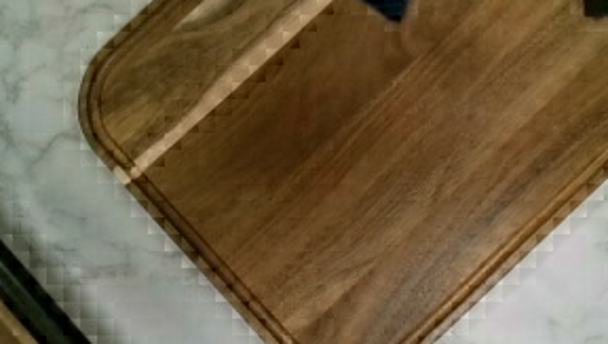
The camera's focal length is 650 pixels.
<question>What's the z-distance of the handle near column 28, row 300 from the camera? Roughly is fine.</question>
<answer>Roughly 389 millimeters.</answer>
<question>What is the distance between the camera and the spot at column 108, row 233? Roughly is fine.</question>
<answer>That's 478 millimeters.</answer>
<question>How far back from the lens is the dark rounded wooden tray near column 387, row 174? Roughly is fine.</question>
<answer>Estimated at 445 millimeters.</answer>
<question>Estimate how far from the lens the spot at column 212, row 100 is. Roughly is fine.</question>
<answer>469 millimeters or so.</answer>
<question>depth from camera for the spot at column 302, row 277
Roughly is fine.</question>
<answer>That's 444 millimeters.</answer>
<question>Estimate the distance between the camera and the spot at column 516, row 336. Roughly is fine.</question>
<answer>The spot at column 516, row 336 sits about 434 millimeters away.</answer>
<question>Camera distance of the spot at column 104, row 30? Roughly is fine.</question>
<answer>The depth is 495 millimeters.</answer>
